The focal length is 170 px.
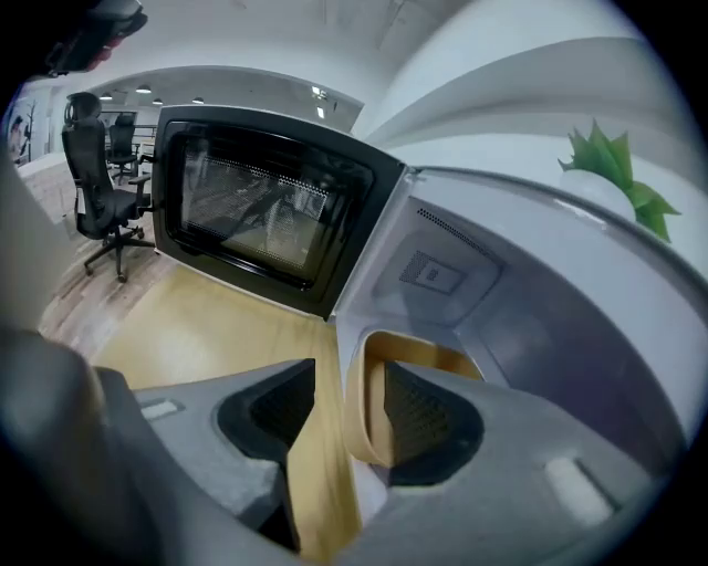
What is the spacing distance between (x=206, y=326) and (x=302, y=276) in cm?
16.2

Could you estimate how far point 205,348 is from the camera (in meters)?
0.173

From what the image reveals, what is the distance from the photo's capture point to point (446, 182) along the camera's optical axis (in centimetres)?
11.0

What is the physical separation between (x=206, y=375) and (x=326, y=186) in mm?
273

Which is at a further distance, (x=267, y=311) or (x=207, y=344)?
(x=267, y=311)

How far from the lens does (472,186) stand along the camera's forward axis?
8.7cm

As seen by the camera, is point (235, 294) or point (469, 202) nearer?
point (469, 202)

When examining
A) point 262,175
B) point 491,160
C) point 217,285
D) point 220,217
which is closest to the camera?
point 491,160

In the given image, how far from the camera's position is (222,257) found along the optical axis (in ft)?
0.734

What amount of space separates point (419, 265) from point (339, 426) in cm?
25.3

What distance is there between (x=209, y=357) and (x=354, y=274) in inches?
9.06

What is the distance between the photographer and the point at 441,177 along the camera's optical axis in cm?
11.7

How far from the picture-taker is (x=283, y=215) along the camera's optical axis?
20.0cm

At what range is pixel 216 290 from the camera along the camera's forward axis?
0.767 ft

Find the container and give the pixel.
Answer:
(426,350)

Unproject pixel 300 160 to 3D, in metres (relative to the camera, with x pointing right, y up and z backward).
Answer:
(-0.056, 0.131, -0.155)

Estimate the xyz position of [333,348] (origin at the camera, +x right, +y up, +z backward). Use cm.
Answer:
(-3.0, -10.6, -25.4)

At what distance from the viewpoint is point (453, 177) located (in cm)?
10.6
